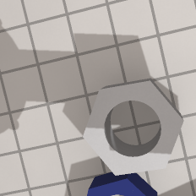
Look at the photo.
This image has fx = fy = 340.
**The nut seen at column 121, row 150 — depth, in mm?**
153 millimetres

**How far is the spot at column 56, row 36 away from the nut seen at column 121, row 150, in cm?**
6.4 centimetres

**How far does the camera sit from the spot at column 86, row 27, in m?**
0.166 metres

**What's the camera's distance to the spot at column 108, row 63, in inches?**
6.5 inches

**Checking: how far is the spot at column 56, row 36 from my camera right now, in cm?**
16.9 centimetres

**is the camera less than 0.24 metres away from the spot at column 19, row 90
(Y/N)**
Y

